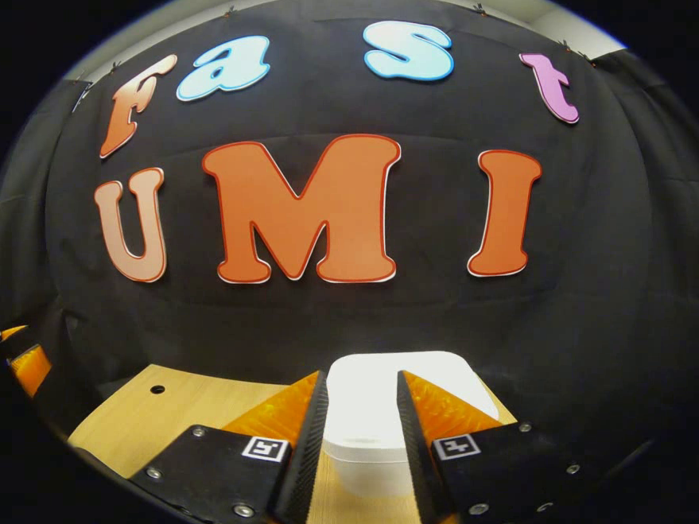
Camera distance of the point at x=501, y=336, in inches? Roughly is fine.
The depth is 22 in.
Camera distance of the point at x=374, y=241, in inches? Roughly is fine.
The depth is 17 in.
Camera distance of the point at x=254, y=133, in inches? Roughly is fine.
The depth is 15 in.
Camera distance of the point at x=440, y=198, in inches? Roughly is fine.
The depth is 17 in.
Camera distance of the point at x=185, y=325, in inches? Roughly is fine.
The depth is 21 in.
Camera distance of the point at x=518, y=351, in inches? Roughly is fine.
The depth is 22 in.
